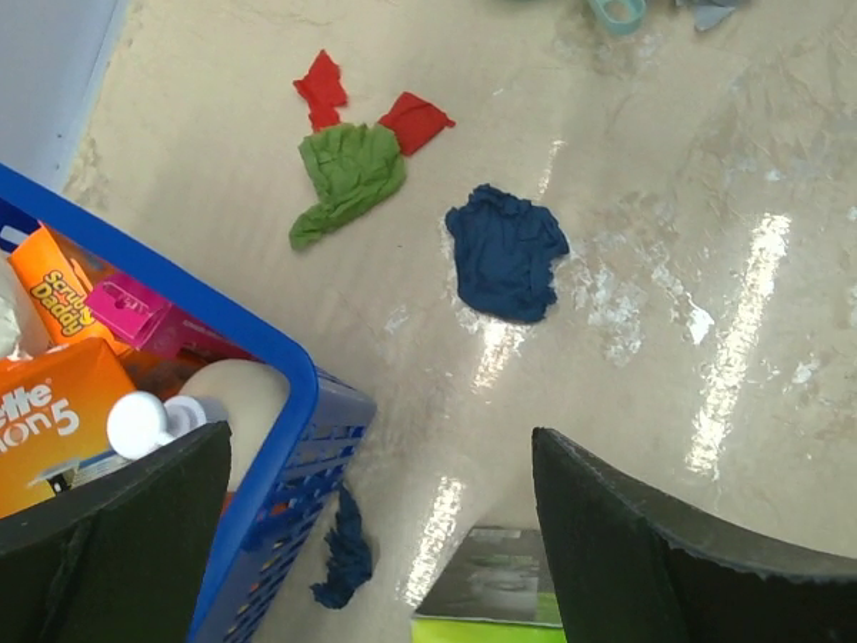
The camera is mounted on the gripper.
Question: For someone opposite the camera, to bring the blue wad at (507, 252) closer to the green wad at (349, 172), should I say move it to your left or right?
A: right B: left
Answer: A

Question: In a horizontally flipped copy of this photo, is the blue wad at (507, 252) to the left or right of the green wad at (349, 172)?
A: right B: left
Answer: B

